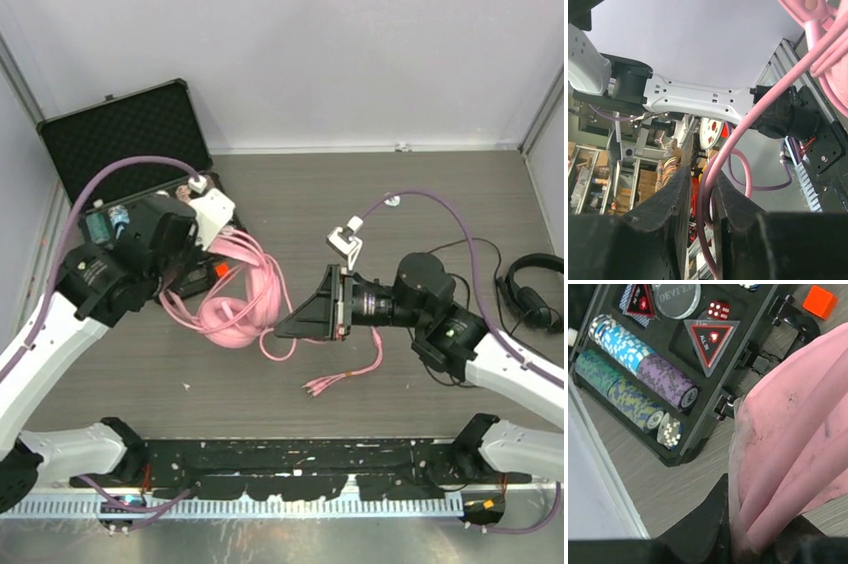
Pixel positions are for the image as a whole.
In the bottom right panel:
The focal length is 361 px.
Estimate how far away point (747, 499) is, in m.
0.10
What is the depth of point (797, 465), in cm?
9.2
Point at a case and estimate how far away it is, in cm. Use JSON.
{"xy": [591, 285], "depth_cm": 46.1}
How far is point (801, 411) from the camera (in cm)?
8.9
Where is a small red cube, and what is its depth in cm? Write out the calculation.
Pixel: (820, 301)
Edges: (806, 295), (833, 309)
Size in the image = sqrt((833 - 806)^2 + (309 - 295)^2) = 30 px
True size ≈ 3.1 cm
Depth = focal length * true size / size in the image = 361 * 3.1 / 30 = 37.3 cm
